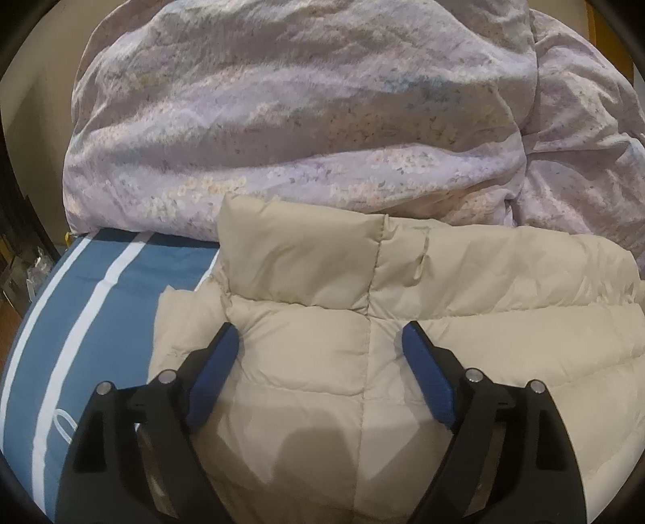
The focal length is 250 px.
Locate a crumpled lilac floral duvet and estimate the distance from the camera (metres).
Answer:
[302,100], 0.157 metres

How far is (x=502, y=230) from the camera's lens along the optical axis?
12.6 cm

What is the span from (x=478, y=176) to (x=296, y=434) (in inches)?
8.53

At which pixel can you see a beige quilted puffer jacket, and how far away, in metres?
(302, 262), 0.130 metres

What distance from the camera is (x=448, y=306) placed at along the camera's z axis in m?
0.130

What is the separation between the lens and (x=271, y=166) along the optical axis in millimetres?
193

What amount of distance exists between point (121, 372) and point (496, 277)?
26.9 cm

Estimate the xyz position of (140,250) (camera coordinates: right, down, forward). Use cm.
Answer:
(-19.8, -1.3, 22.0)

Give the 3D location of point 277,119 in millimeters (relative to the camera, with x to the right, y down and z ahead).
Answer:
(-33, -109, 166)

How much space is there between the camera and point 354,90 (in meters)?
0.148

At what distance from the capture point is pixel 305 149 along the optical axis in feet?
0.601

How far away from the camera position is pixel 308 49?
13.5 cm

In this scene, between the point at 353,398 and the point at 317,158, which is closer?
the point at 353,398

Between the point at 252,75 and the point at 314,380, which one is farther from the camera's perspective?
the point at 252,75

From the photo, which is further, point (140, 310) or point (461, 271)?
point (140, 310)

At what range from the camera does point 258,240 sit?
0.129m

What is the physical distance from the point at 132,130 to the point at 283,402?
275 millimetres

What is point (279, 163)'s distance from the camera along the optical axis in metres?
0.192

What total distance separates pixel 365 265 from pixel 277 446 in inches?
3.87
